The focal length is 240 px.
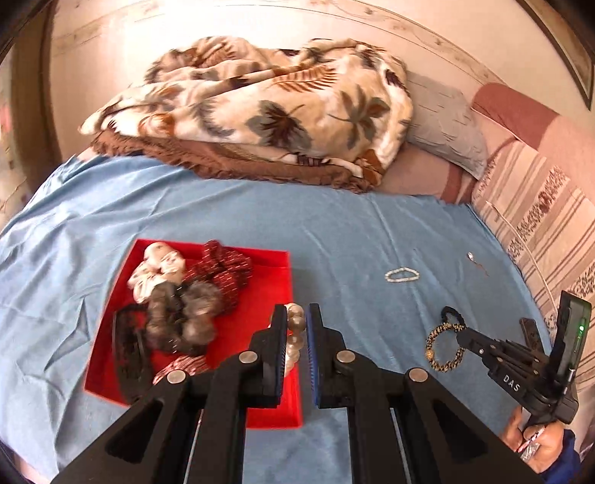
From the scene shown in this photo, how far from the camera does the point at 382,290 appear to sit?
1.178 ft

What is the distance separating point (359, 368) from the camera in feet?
0.225

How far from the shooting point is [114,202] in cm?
37.0

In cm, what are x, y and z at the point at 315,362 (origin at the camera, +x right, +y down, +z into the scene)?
(0.7, 4.3, 7.7)

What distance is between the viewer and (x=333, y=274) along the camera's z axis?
367 millimetres

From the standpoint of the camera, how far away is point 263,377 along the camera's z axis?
70mm

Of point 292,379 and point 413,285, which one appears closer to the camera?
point 292,379

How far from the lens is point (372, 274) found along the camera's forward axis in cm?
38.1

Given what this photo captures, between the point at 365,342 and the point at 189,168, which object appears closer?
the point at 365,342

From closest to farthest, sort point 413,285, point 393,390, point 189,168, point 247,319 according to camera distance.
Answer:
point 393,390 → point 247,319 → point 413,285 → point 189,168

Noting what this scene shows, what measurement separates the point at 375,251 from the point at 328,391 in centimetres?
38.7

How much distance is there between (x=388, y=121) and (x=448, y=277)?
37.3 cm

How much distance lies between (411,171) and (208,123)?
0.546 metres

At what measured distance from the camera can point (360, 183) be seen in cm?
57.6

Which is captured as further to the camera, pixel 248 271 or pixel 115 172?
pixel 115 172

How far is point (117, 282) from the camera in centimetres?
23.7

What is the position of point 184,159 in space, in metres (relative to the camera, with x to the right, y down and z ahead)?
(-0.271, -0.198, 0.492)

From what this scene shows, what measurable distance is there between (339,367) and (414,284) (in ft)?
1.202

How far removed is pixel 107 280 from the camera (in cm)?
26.5

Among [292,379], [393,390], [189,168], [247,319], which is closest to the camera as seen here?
[393,390]

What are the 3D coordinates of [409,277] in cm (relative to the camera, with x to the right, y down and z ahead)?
(20.5, 6.3, 39.1)

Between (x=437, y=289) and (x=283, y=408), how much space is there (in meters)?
0.338

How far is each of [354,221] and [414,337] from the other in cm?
26.6
